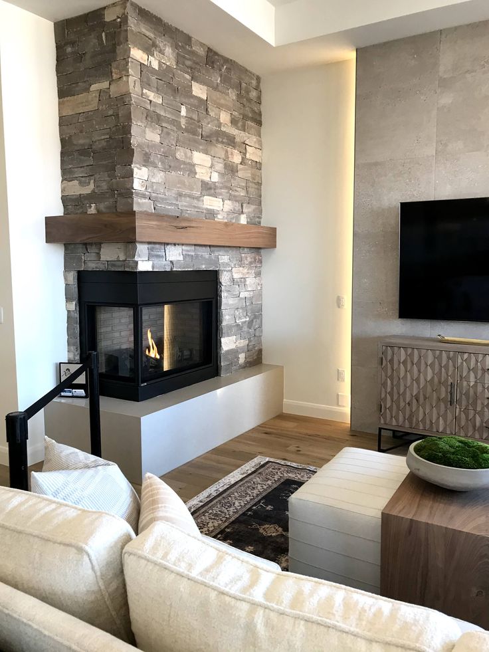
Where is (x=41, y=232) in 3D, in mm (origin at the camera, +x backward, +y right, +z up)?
(-3455, -1326, 608)

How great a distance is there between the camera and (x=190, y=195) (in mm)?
3713

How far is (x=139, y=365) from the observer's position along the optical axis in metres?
3.47

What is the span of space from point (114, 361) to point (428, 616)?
3.11 m

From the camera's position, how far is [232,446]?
12.5 ft

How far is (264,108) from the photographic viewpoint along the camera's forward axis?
4.52 metres

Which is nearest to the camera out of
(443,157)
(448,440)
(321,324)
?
(448,440)

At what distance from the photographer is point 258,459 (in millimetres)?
3527

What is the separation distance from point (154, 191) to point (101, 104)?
24.5 inches

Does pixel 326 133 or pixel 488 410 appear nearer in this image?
pixel 488 410

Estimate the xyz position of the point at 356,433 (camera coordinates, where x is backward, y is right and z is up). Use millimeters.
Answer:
(-4078, 863, -830)

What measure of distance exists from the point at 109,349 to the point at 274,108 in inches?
96.8

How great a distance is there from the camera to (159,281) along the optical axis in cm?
351

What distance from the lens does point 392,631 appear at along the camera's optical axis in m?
0.73

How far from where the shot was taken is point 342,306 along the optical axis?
427cm

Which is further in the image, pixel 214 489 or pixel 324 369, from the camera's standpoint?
pixel 324 369

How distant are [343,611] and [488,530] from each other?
1049mm

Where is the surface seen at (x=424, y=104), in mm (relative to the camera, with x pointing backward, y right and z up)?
(-3643, 1238, 1524)

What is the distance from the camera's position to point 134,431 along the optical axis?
314 cm

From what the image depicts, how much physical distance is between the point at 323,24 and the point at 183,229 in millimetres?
1727

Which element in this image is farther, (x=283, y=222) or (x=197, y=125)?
(x=283, y=222)

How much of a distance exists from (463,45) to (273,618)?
3.80 m

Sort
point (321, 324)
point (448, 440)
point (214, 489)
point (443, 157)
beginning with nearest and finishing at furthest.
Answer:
1. point (448, 440)
2. point (214, 489)
3. point (443, 157)
4. point (321, 324)
